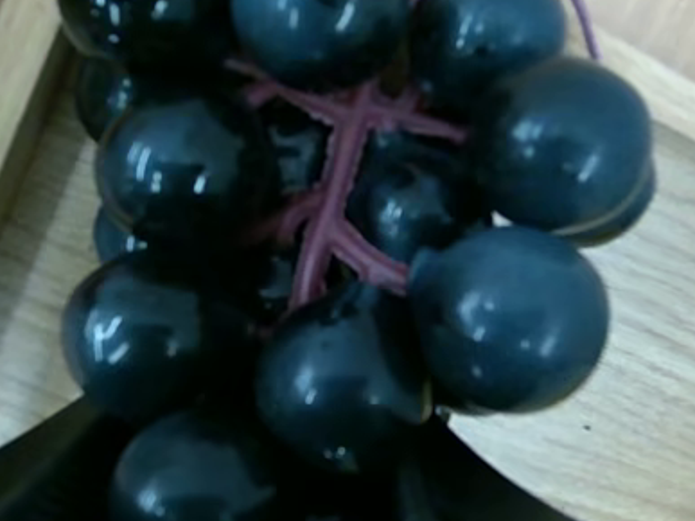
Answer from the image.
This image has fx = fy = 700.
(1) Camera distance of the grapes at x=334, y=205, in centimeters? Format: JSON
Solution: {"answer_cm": 9.3}
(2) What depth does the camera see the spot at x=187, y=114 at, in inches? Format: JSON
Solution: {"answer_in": 3.2}
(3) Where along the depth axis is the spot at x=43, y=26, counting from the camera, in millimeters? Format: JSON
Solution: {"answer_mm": 103}
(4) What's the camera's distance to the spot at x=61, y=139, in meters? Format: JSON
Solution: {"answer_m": 0.121}
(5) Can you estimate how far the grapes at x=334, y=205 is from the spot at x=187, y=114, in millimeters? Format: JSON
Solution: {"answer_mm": 23}
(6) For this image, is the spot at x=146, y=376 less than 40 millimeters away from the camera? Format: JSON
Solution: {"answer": false}
